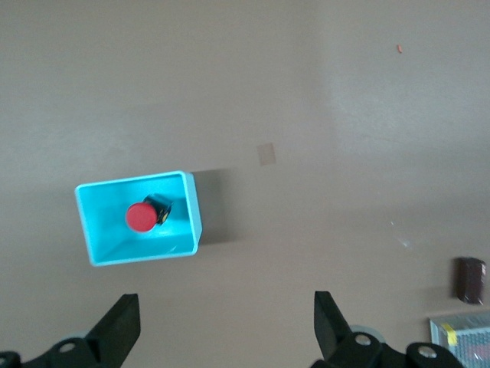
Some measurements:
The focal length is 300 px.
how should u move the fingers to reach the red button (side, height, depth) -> left: 12.0 cm, up: 0.8 cm, forward: 20.3 cm
